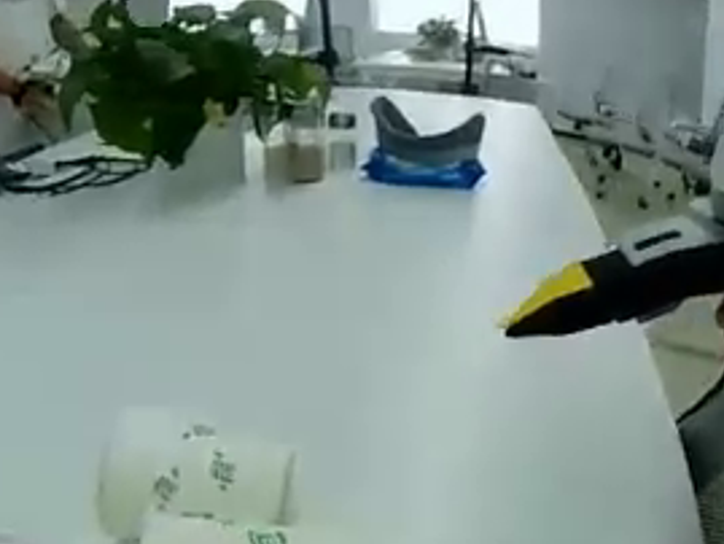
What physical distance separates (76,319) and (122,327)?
0.178 feet

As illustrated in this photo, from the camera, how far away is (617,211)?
349.1cm

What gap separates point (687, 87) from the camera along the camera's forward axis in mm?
4424

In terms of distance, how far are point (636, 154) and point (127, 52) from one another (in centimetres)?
396.3

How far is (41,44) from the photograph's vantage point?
1.29 metres

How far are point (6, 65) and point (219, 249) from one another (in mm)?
1075

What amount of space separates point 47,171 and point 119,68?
44.3 cm

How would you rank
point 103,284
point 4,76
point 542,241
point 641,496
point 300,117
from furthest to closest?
point 4,76
point 300,117
point 542,241
point 103,284
point 641,496

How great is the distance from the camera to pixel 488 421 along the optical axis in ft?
1.19

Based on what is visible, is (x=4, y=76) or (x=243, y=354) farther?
(x=4, y=76)

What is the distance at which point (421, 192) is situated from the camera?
813 mm

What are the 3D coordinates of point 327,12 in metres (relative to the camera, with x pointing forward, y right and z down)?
(2.183, -0.099, -1.080)

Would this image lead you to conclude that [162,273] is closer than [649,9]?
Yes

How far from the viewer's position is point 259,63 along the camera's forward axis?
75.3cm

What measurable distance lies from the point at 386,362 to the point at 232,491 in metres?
0.21

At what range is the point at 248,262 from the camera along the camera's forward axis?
1.896 ft

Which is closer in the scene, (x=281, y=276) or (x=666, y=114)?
(x=281, y=276)

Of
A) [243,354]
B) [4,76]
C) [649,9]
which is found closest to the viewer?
[243,354]

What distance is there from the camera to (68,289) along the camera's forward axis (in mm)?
525

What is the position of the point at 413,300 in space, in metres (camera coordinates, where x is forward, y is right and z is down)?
(0.509, 0.045, 0.024)

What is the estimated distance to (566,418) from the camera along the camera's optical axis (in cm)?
36.9

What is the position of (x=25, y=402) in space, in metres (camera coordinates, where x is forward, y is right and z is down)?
(0.356, -0.245, 0.087)

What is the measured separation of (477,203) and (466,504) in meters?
0.55
